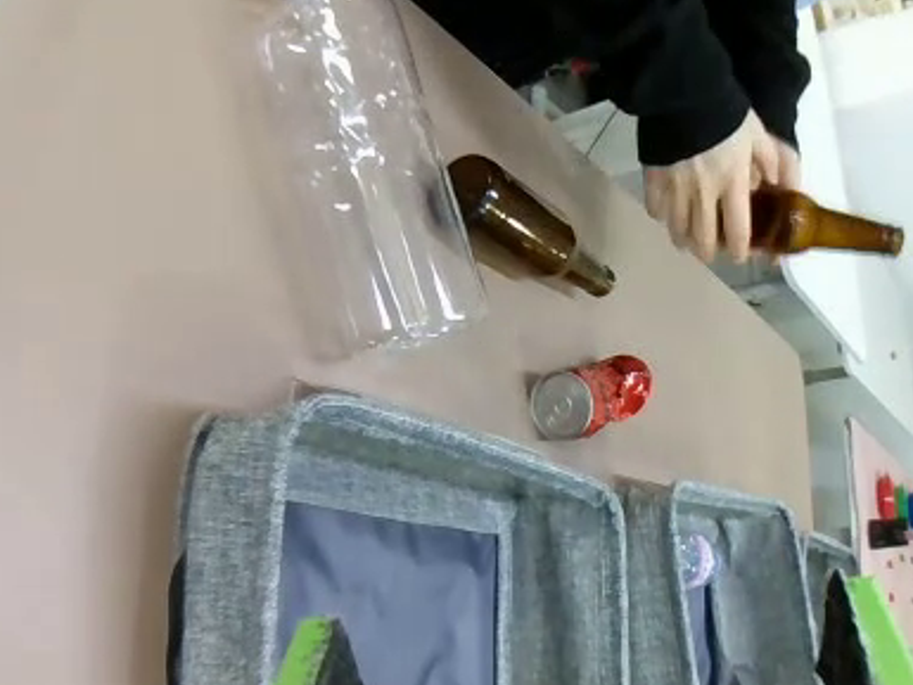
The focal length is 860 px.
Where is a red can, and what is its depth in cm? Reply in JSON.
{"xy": [577, 401], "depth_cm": 61.4}
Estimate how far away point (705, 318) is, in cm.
98.1
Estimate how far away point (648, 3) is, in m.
0.52
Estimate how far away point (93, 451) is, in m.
0.33
